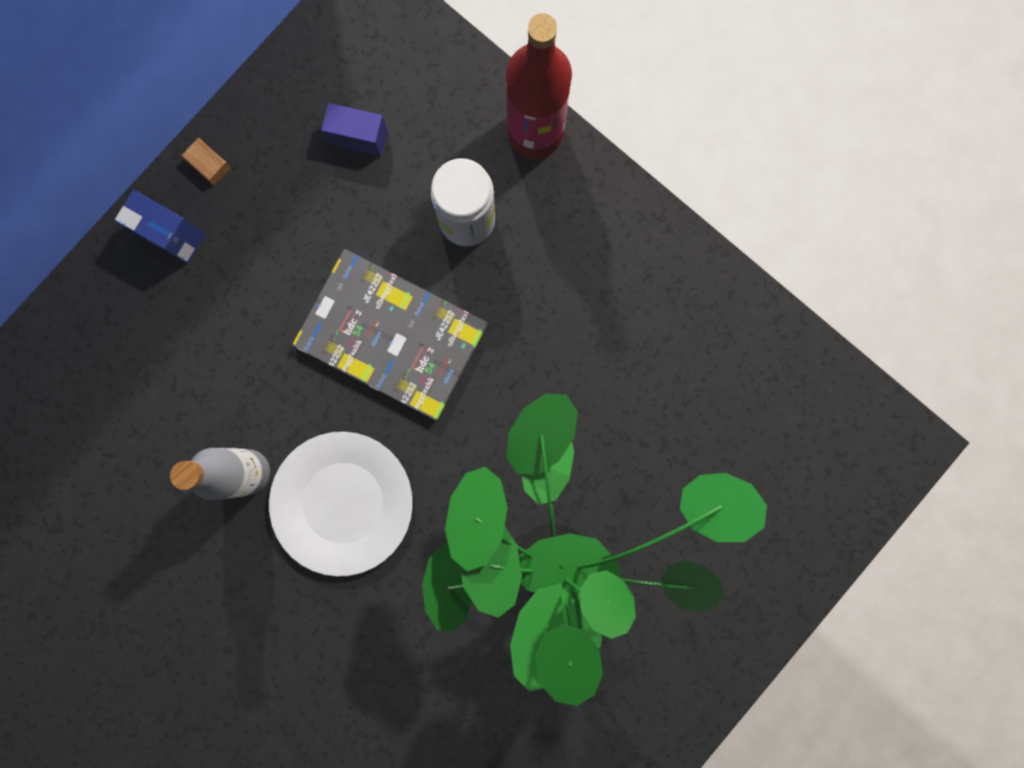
Give me the range from the camera to the jar near <463, 202>. Give it in inches. Digits only.
42.7
Find the distance between the box near <160, 226> and the camera. Give it in inches. Digits only.
45.1
Camera-to-surface at <109, 645> range? Give it in inches. Digits only.
46.8
Which object lies further away from the lens, the bottle near <222, 473> or the plate near <340, 503>?
plate
